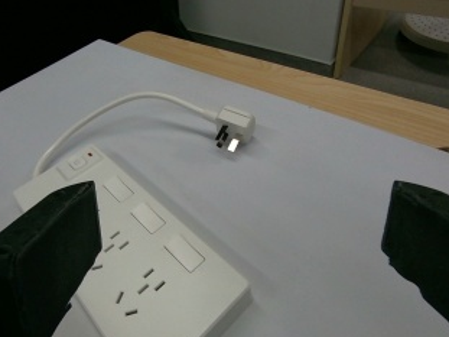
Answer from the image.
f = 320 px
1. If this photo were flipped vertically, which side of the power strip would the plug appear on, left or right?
right
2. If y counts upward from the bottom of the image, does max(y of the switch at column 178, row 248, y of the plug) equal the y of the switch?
no
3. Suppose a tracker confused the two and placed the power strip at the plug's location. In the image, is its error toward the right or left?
right
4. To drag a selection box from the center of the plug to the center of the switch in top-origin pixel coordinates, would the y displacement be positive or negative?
positive
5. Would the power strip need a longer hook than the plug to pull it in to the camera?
no
